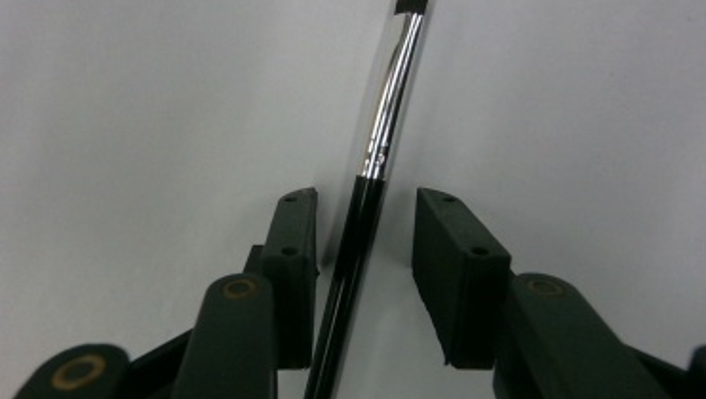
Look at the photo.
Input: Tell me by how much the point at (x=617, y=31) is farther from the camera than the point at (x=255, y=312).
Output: 1.8 inches
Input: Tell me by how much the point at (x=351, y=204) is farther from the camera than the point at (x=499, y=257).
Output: 1.7 inches
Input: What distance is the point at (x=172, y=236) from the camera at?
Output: 4.6 inches
